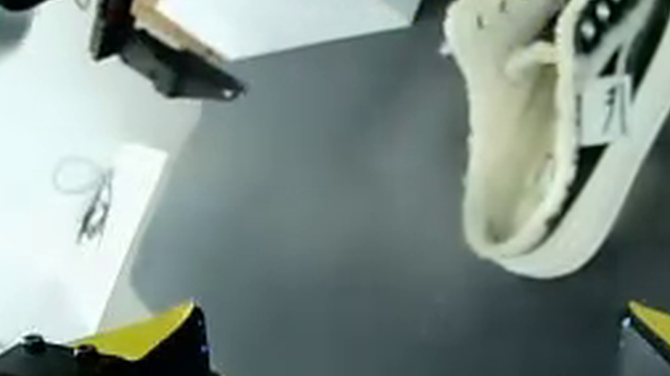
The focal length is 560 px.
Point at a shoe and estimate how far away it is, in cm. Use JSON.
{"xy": [575, 46], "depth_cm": 26.2}
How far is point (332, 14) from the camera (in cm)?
55.4
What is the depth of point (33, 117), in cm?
125.0
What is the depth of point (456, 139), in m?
0.414
